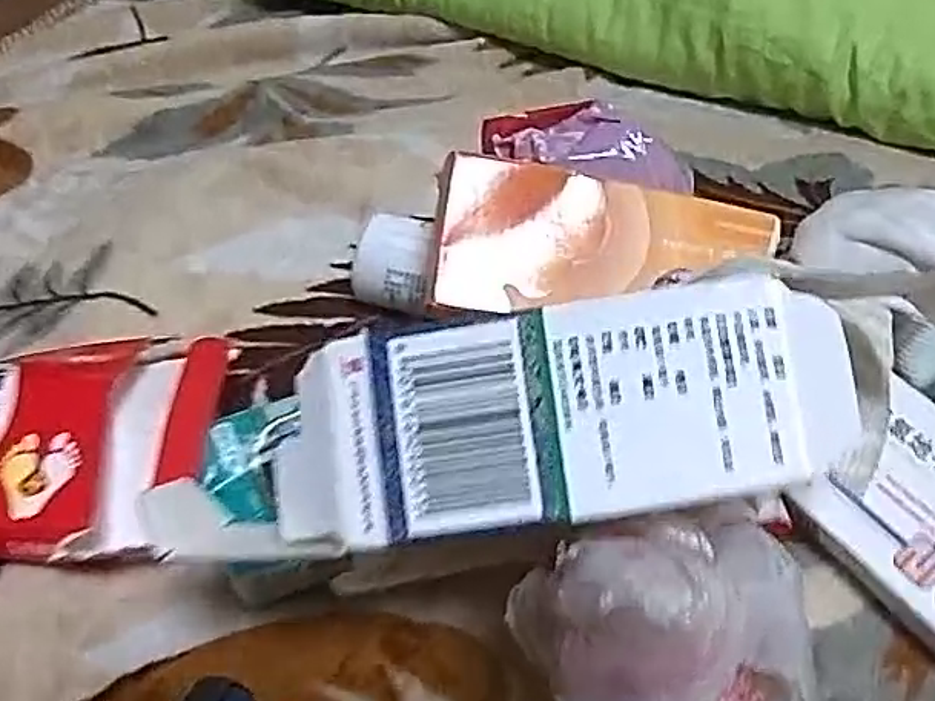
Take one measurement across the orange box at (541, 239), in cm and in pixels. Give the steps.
Physical span ≈ 8.5 cm
Edge pixels: (437, 229), (729, 259)
Apparent span = √((729 - 437)² + (259 - 229)²) = 294 px
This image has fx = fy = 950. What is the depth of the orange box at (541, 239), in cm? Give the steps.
Distance from the camera = focal length · physical span / apparent span = 950 · 8.5 / 294 = 27.5 cm
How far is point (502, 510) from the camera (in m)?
0.145
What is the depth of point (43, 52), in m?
0.479
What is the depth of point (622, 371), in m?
0.148
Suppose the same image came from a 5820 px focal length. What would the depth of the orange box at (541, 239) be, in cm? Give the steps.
Distance from the camera = focal length · physical span / apparent span = 5820 · 8.5 / 294 = 168.3 cm
